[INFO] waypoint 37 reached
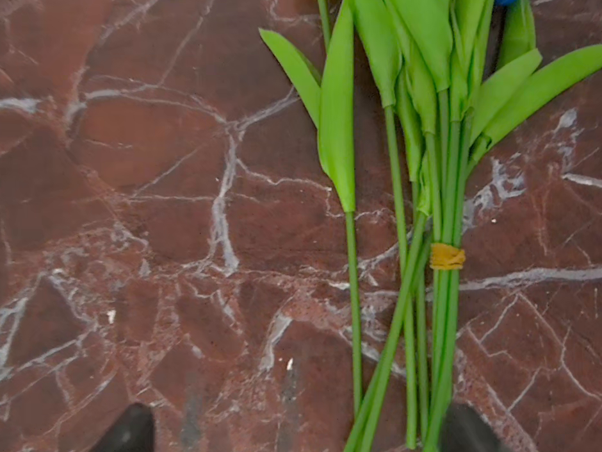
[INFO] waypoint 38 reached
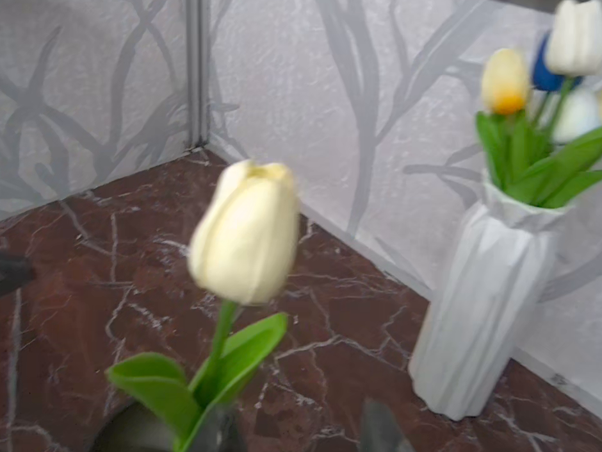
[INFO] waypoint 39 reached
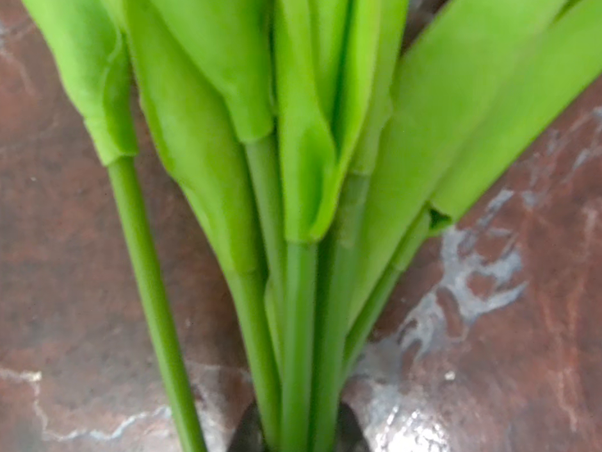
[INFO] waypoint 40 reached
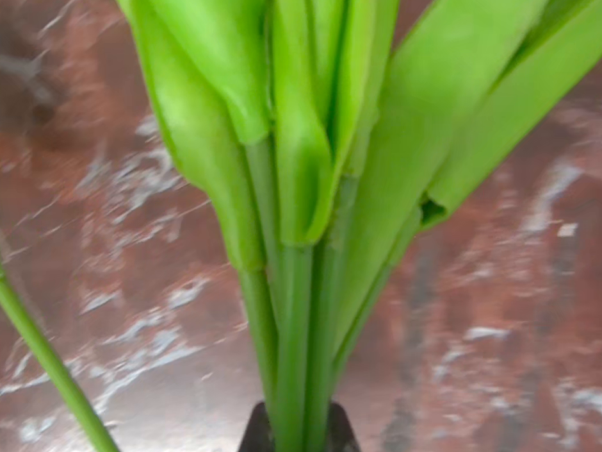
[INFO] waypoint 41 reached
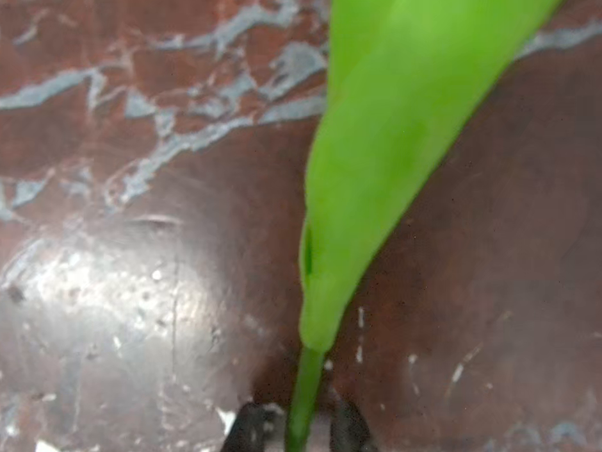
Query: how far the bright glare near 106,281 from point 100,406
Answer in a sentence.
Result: The estimated distance from point 100,406 to the bright glare near 106,281 is 31 millimeters.
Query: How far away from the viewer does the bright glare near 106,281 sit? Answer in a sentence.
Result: The bright glare near 106,281 appears at a camera distance of 92 millimeters.
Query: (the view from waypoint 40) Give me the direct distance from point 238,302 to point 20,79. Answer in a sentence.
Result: Going straight from point 238,302 to point 20,79 covers 123 millimeters.
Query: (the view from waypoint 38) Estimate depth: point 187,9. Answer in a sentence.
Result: Point 187,9 lies at roughly 748 millimeters from the camera.
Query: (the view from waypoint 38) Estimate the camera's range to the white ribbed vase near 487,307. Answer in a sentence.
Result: The depth at the white ribbed vase near 487,307 is 382 millimeters.
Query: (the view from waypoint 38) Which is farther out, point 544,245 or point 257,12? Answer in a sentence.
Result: For point 544,245 versus point 257,12, the deeper object is point 257,12.
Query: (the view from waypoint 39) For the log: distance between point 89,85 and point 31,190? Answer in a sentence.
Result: The distance from point 89,85 to point 31,190 is 32 millimeters.
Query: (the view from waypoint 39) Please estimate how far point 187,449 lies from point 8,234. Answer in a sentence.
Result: Point 187,449 and point 8,234 are 58 millimeters apart.
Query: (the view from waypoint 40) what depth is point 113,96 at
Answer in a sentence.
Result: Point 113,96 is at a depth of 170 millimeters.
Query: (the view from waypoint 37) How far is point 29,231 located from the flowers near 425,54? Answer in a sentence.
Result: The estimated distance from the flowers near 425,54 to point 29,231 is 245 millimeters.
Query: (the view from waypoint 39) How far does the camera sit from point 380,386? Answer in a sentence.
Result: The distance between the lens and point 380,386 is 103 millimeters.
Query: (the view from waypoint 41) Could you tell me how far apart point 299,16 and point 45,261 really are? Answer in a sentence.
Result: The real-world distance between point 299,16 and point 45,261 is approximately 70 millimeters.
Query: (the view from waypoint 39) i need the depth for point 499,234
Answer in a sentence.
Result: Measured from the camera, point 499,234 is 96 millimeters away.
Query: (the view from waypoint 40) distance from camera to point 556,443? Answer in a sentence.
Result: Point 556,443 sits 183 millimeters from the camera.
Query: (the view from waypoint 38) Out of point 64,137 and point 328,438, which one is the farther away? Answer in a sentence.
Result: Between point 64,137 and point 328,438, the object deeper in the scene is point 64,137.
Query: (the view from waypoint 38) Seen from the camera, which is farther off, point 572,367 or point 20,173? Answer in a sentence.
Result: Ranking point 572,367 and point 20,173 by depth, the farther comes out as point 20,173.
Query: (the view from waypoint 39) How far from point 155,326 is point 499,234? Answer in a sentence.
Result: Taking depth into account, point 499,234 and point 155,326 are 75 millimeters apart.
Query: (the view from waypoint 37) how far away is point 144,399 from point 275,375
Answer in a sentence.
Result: The real-world distance between point 275,375 and point 144,399 is approximately 71 millimeters.
